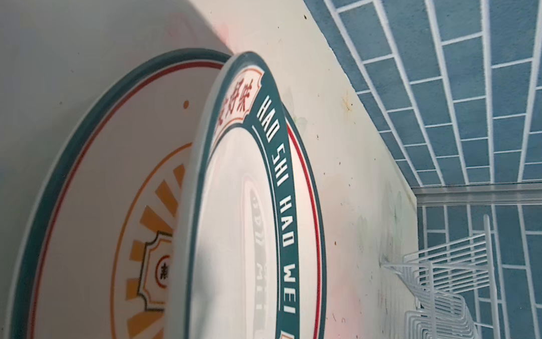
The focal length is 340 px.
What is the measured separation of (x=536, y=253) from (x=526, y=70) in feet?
1.420

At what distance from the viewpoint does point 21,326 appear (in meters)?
0.073

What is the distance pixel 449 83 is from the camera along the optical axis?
467 millimetres

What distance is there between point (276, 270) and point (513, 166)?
642 mm

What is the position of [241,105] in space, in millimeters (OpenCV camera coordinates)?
(-14, -24, 140)

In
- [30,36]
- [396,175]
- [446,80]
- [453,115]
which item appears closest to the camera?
[30,36]

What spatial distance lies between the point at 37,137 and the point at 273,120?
0.112m

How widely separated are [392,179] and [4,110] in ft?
1.839

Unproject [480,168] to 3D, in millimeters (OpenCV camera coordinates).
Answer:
(380, -1, 704)

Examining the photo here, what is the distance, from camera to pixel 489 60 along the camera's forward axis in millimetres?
421

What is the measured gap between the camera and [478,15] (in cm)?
36.3

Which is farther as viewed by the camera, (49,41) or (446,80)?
(446,80)

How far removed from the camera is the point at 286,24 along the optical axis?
0.908 feet

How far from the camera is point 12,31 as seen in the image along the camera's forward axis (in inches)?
3.72

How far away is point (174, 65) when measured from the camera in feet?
0.418

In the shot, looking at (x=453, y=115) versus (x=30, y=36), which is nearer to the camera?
(x=30, y=36)

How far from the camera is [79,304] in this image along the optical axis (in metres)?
0.107

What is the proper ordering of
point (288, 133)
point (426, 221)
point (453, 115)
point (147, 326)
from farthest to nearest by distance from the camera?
1. point (426, 221)
2. point (453, 115)
3. point (288, 133)
4. point (147, 326)

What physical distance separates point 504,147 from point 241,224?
597 mm

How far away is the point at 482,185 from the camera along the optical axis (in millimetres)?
775

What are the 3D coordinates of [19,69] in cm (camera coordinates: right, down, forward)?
(-8.1, -3.0, 9.6)

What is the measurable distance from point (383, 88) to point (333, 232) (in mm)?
237

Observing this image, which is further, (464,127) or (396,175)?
(396,175)
